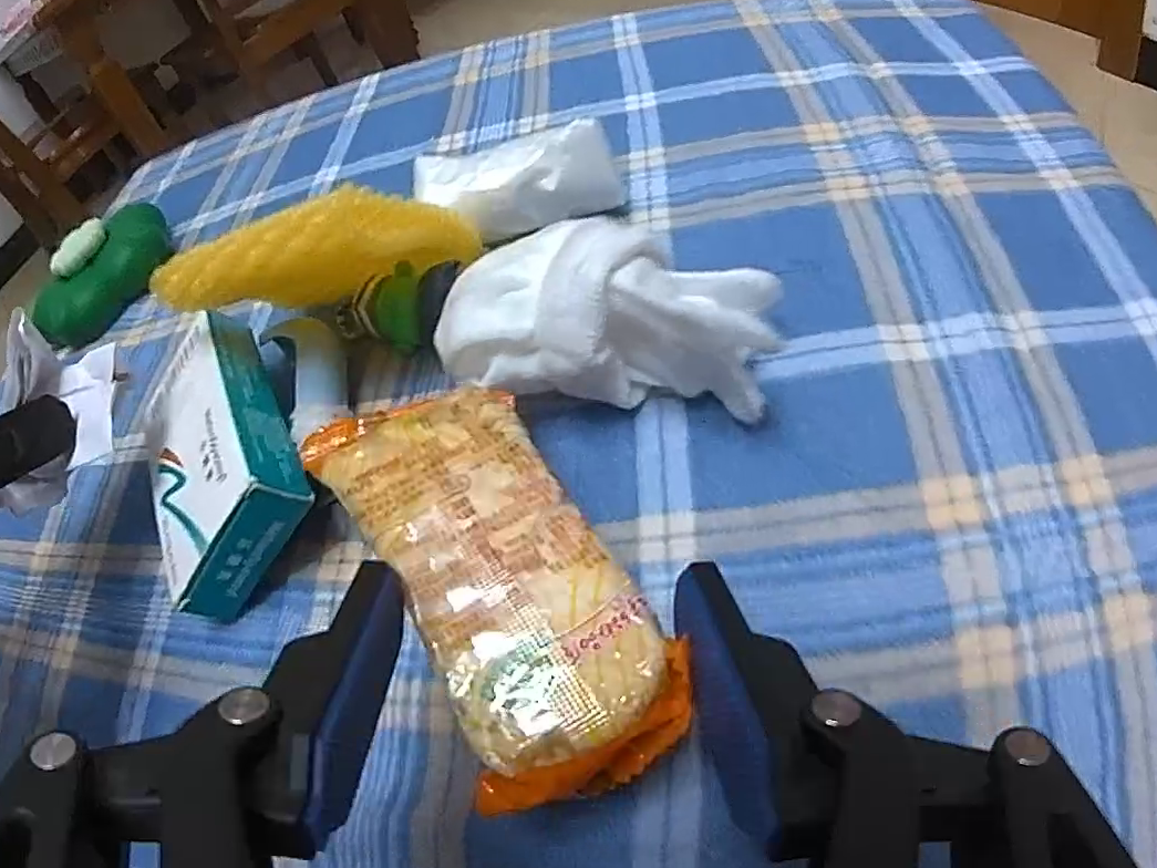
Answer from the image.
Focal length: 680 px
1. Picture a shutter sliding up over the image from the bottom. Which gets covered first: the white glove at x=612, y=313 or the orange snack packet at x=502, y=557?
the orange snack packet
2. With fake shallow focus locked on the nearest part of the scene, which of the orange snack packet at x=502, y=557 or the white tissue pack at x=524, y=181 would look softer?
the white tissue pack
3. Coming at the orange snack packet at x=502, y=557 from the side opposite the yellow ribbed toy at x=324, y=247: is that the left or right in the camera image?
right
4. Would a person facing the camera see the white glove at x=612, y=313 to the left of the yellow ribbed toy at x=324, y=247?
yes
